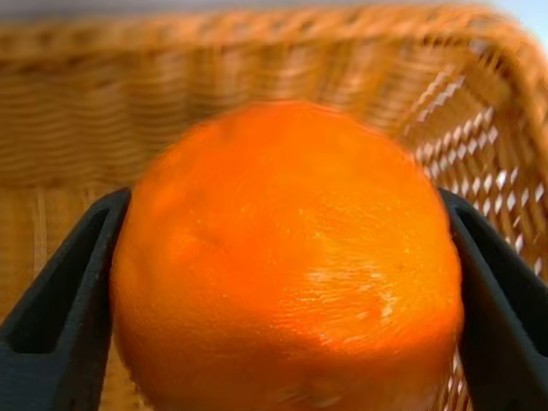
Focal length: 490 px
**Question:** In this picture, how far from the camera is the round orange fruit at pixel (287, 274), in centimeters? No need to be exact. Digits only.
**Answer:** 7

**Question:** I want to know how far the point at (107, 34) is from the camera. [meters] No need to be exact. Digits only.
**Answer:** 0.16

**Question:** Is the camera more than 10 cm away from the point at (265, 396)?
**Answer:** nope

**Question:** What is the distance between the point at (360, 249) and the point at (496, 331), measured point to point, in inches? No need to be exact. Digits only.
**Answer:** 1

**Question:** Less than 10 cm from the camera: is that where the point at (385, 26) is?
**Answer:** nope

